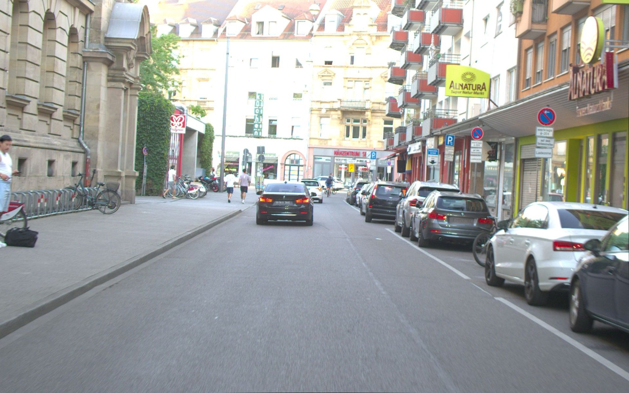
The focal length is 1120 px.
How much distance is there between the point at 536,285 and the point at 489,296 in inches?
28.9

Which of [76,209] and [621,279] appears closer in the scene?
[621,279]

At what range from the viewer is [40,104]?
30.9m

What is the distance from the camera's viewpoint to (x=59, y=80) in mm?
33613

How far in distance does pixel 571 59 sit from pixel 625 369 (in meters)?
26.5

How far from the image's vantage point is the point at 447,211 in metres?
27.1

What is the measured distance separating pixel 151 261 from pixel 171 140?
1657 inches

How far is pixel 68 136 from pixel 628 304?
25681 mm

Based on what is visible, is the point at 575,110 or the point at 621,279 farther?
the point at 575,110

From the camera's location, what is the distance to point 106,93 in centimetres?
3785

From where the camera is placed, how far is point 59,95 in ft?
110

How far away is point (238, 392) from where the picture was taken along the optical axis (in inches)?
312

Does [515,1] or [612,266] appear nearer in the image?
[612,266]

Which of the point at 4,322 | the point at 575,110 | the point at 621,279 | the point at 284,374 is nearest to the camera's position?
the point at 284,374

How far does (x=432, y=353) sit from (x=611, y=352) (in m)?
2.01

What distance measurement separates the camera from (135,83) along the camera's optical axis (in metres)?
39.4

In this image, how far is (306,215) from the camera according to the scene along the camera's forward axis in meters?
34.6

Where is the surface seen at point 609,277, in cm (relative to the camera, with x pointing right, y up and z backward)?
(303, -86, -1145)

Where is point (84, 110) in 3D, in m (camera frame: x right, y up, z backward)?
(-7.30, 2.60, -35.90)

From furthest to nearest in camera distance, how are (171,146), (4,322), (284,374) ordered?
(171,146), (4,322), (284,374)

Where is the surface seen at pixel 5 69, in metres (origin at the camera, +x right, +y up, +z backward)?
(-7.45, 2.97, -27.28)

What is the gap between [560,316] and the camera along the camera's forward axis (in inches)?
541

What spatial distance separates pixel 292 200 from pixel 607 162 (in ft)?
31.9
